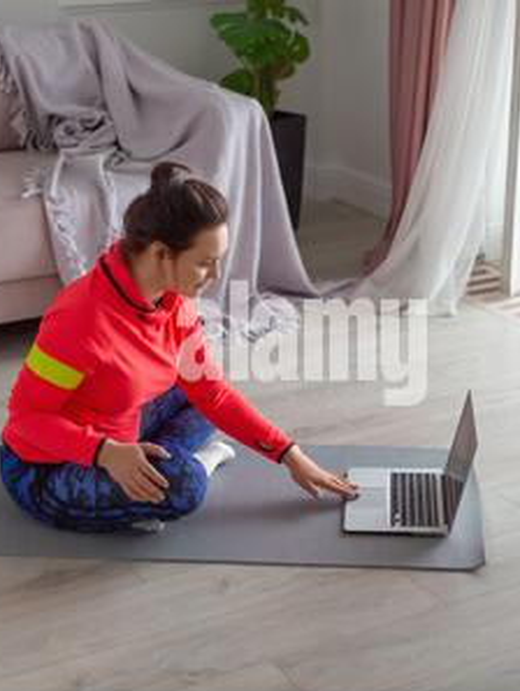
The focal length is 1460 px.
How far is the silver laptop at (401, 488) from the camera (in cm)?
285.2
